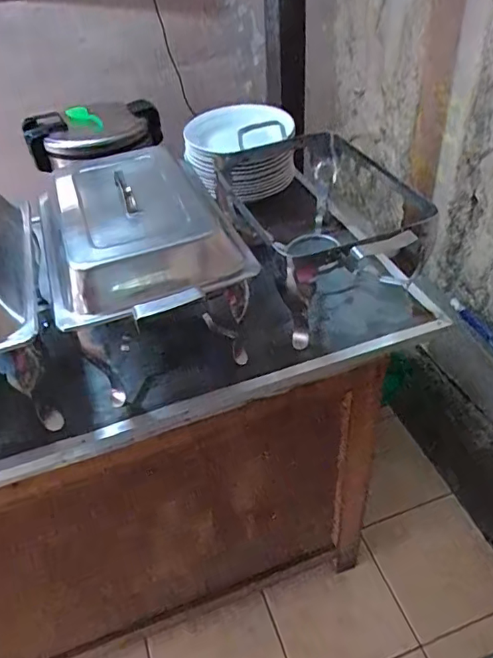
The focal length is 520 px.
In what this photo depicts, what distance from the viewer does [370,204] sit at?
7.129 ft

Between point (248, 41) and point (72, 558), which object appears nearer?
point (72, 558)

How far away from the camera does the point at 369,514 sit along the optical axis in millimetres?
1441

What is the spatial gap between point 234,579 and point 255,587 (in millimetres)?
111

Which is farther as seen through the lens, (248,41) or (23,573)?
(248,41)

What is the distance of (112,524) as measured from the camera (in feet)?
2.918

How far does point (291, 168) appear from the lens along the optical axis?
1.055 m

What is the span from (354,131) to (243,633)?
72.59 inches

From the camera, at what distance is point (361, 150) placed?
2.172m

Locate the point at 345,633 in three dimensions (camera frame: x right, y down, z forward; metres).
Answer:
(0.245, 0.749, 1.270)

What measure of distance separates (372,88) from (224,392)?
5.488 ft

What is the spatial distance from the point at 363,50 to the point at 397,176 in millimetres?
560

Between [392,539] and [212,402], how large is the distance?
0.903 metres

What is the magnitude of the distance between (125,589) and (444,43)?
1.683m

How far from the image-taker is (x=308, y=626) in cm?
129.6

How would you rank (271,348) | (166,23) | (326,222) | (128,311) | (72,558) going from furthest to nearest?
1. (166,23)
2. (326,222)
3. (72,558)
4. (271,348)
5. (128,311)

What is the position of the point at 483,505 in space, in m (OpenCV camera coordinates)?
(0.703, 0.524, 1.532)

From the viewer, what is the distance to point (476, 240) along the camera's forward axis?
1.640 meters

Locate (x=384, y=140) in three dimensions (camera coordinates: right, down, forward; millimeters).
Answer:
(545, -742, 2033)

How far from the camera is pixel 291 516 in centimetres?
105.1

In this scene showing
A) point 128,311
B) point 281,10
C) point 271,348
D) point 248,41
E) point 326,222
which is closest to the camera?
point 128,311

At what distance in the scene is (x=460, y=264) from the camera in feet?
5.715

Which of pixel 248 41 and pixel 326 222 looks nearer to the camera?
pixel 326 222
